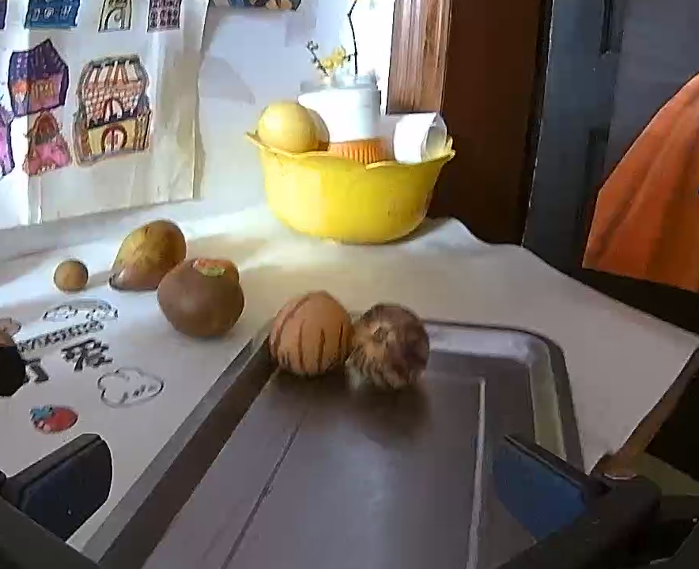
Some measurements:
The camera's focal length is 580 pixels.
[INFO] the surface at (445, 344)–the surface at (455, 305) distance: 9.0 cm
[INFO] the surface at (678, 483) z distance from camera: 64.5 cm
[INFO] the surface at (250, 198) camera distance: 67.5 cm
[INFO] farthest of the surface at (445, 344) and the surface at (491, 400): the surface at (445, 344)
